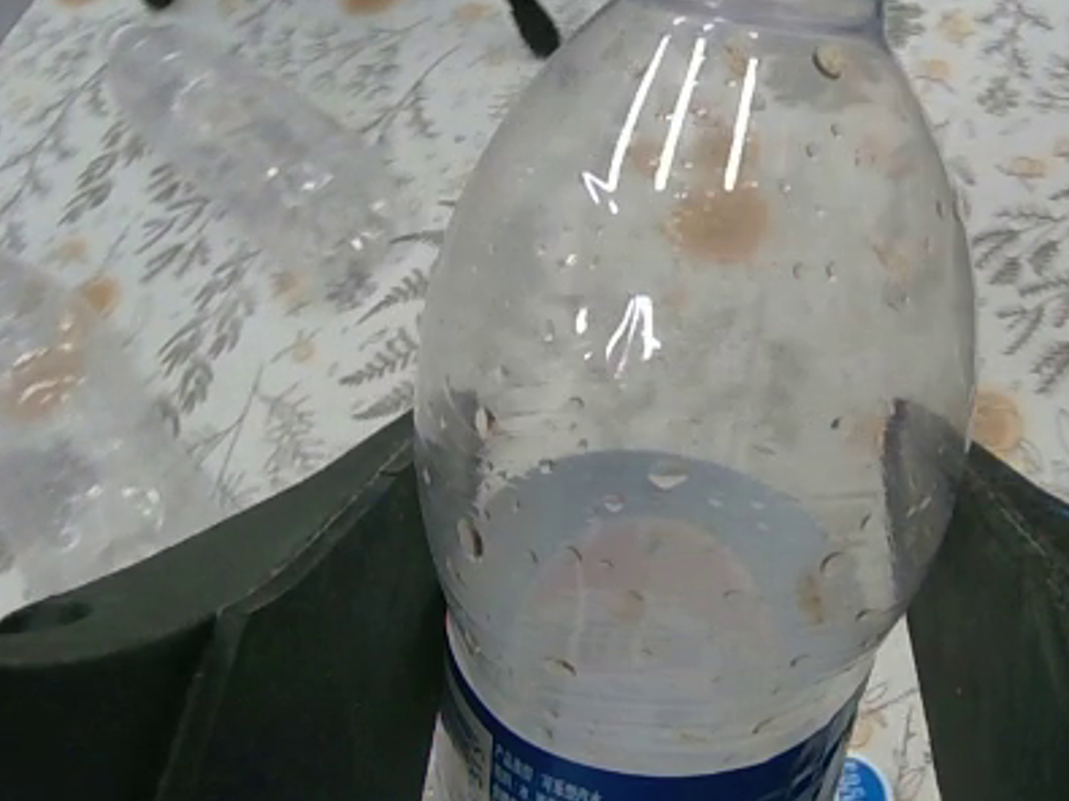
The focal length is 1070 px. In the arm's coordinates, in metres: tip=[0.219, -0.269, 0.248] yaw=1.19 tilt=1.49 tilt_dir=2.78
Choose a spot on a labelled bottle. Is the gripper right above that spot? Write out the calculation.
Labelled bottle: at (688, 450)
Where the gripper would land: (683, 425)
Offset right in the image ~ 0.010 m
Offset up in the image ~ -0.027 m
Image right, in the arm's axes = (cos(yaw), sin(yaw)) = (cos(1.19), sin(1.19)) = (0.372, 0.928)
Image up, in the arm's axes = (-sin(yaw), cos(yaw)) = (-0.928, 0.372)
Move = offset right * image right + offset up * image up = 0.010 * (0.372, 0.928) + (-0.027) * (-0.928, 0.372) = (0.029, -0.001) m
Target = tip + move = (0.219, -0.269) + (0.029, -0.001) = (0.248, -0.270) m
Distance to move = sqrt(0.029**2 + (-0.001)**2) = 0.029 m
Lined up (within 0.02 m)? 0.029 >= 0.02, so no
